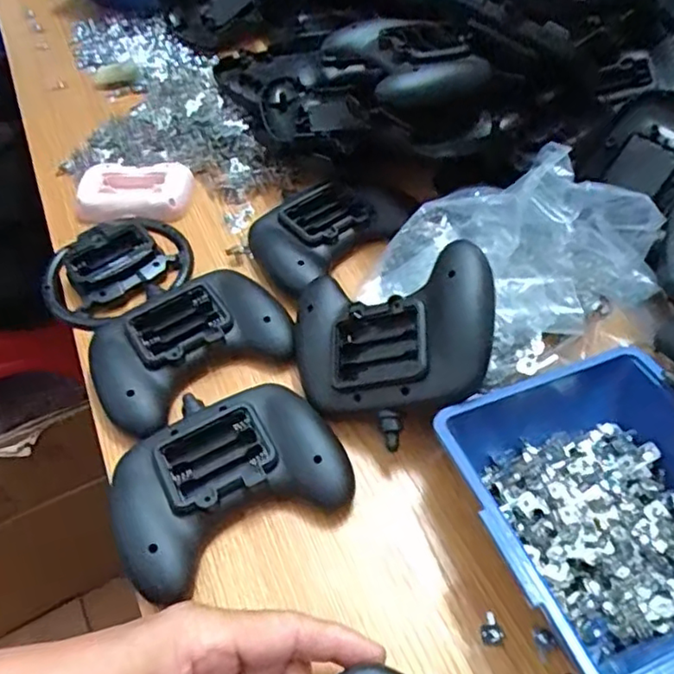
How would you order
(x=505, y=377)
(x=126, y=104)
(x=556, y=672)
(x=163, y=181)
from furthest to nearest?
(x=126, y=104), (x=163, y=181), (x=505, y=377), (x=556, y=672)

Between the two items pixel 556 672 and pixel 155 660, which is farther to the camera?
pixel 556 672

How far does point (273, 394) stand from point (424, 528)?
0.363 feet

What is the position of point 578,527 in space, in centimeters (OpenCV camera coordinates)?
(11.6, 9.1, 29.5)

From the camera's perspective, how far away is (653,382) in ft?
1.064

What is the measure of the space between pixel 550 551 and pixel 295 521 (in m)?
0.128

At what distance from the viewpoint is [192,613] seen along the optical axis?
23.8cm

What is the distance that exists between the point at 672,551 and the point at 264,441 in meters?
0.203

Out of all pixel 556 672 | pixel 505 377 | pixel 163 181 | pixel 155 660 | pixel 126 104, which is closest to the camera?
pixel 155 660

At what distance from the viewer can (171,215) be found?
0.468 meters

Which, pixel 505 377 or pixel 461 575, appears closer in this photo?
pixel 461 575

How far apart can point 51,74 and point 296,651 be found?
65.2cm

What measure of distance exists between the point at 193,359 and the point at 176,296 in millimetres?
50

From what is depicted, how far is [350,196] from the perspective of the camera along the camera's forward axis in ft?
1.464

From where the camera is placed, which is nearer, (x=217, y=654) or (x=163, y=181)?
(x=217, y=654)

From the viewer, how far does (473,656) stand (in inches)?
11.21

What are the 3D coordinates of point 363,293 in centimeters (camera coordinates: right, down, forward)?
(1.7, -2.7, 38.6)

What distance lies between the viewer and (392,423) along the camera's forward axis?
32.7 cm

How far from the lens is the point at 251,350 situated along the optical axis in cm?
38.2

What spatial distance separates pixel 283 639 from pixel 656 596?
0.162 m

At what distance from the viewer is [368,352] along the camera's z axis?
1.137ft

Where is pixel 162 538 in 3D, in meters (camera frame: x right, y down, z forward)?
(-0.086, 0.100, 0.305)

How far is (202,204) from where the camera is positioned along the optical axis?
481 mm
